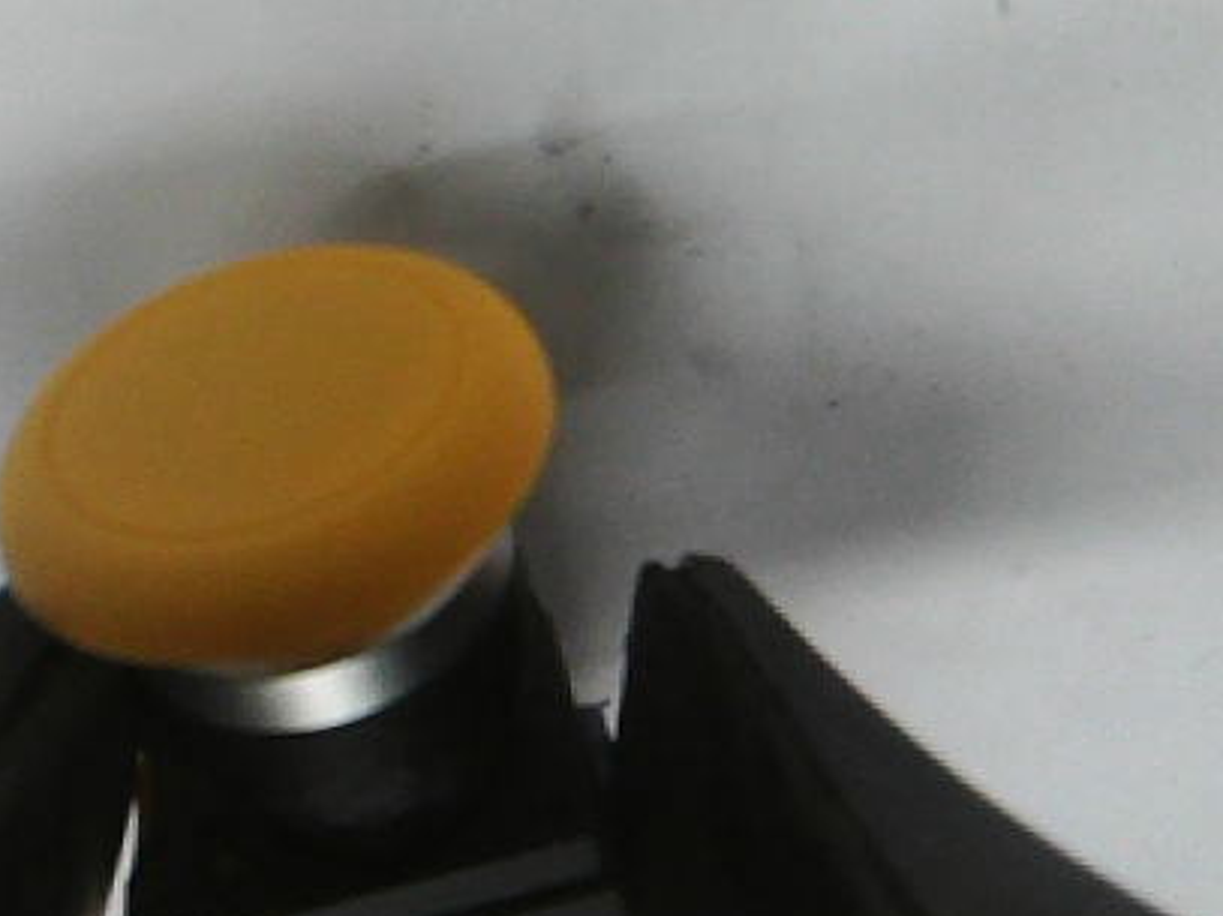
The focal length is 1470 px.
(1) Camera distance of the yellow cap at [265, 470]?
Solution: 94 mm
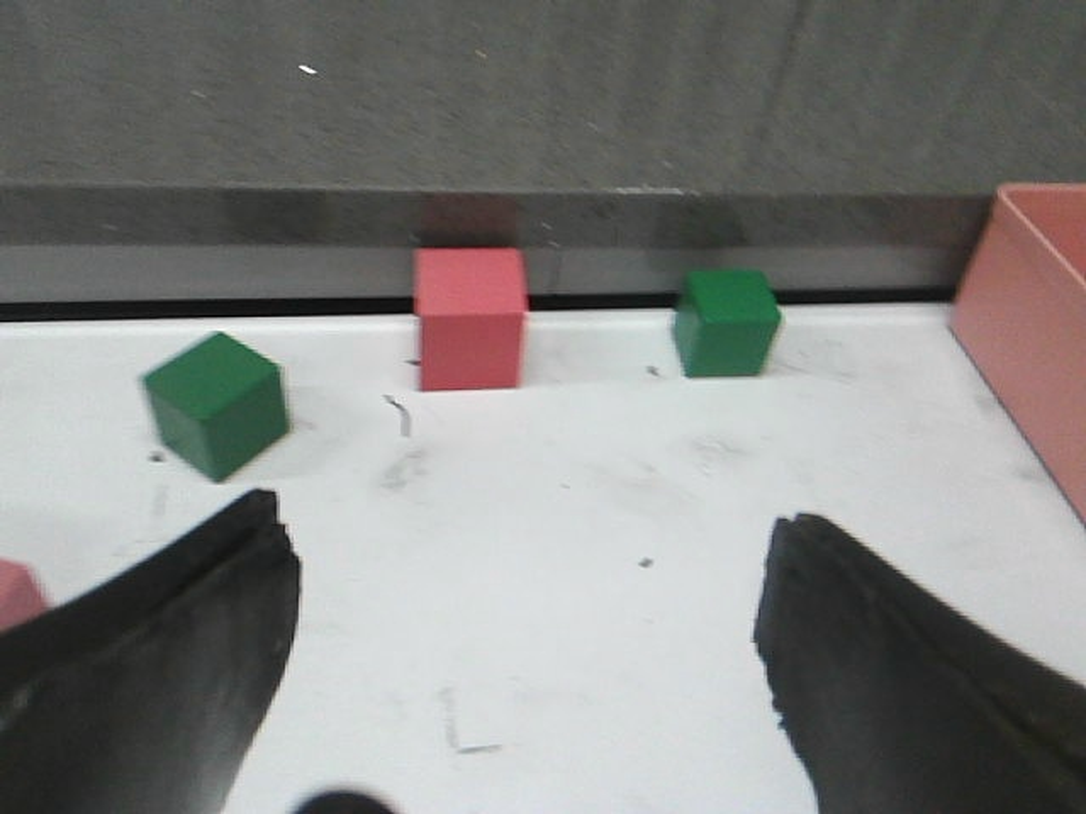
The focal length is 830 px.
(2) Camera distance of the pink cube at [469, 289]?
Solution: 458 mm
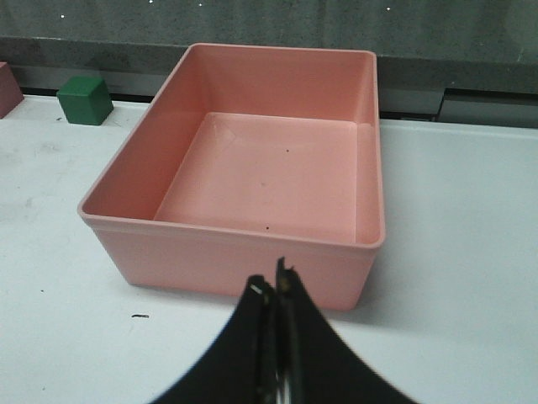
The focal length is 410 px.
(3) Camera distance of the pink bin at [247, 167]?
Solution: 512 mm
